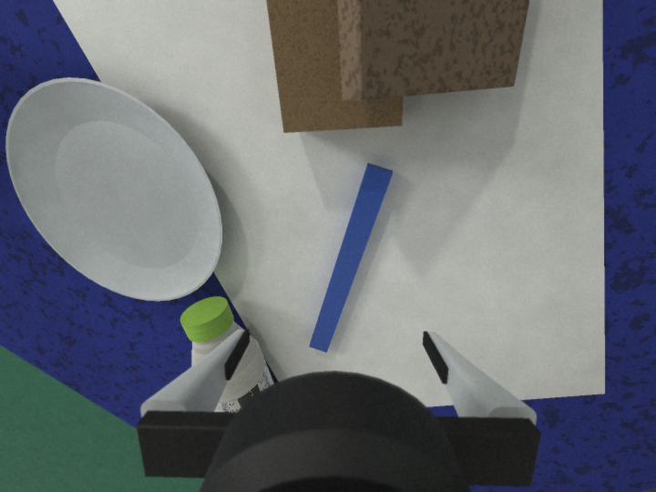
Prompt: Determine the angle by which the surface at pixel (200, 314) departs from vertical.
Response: 0°

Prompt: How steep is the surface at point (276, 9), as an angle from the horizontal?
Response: 0°

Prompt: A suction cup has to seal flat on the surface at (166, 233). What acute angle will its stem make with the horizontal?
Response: 90°

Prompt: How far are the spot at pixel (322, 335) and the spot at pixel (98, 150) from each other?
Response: 18.1 cm

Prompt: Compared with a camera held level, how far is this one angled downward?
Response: 61°

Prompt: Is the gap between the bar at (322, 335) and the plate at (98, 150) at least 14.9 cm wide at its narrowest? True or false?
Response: False

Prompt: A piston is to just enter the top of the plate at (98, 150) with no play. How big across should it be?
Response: 13.6 cm

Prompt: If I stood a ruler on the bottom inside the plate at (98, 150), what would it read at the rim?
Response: 1.0 cm

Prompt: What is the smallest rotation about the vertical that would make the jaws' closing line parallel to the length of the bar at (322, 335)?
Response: 75°

